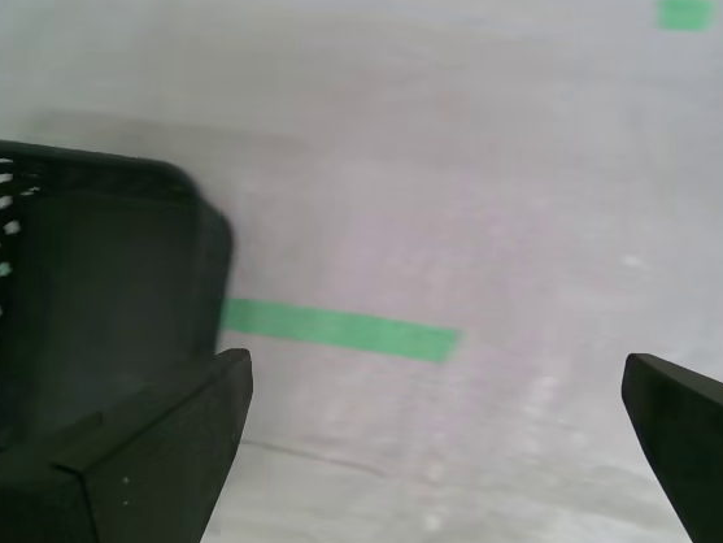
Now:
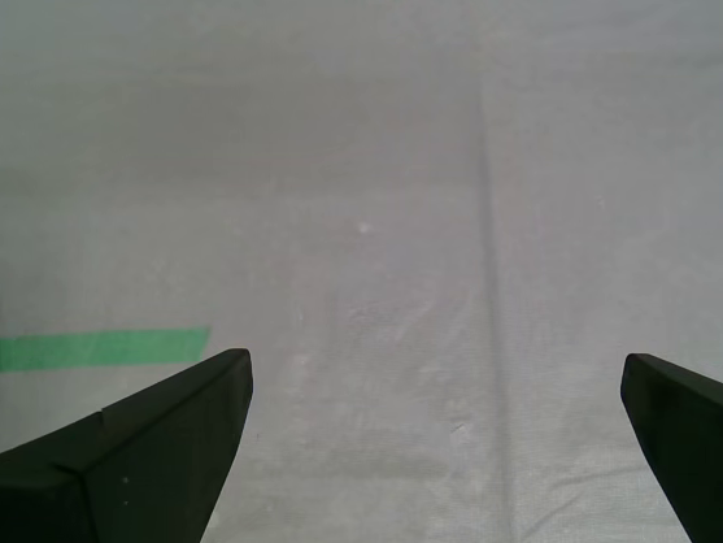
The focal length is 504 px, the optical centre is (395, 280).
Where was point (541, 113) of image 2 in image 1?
out of view
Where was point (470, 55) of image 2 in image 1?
out of view
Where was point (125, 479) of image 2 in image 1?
on the gripper
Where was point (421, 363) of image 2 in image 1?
hidden
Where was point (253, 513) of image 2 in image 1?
[473, 524]
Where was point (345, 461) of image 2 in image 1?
[573, 492]
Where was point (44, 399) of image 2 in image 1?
[285, 369]
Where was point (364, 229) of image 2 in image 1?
[628, 263]
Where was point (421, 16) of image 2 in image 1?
[717, 61]
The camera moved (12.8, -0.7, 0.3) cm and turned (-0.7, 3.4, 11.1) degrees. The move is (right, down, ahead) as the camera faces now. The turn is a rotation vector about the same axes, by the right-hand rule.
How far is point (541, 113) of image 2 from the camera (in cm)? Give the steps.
In image 1: out of view, so can't triangulate
Depth by eye ≈ 29.1 cm
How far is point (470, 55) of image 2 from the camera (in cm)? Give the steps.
In image 1: out of view, so can't triangulate
Depth by eye ≈ 29.4 cm
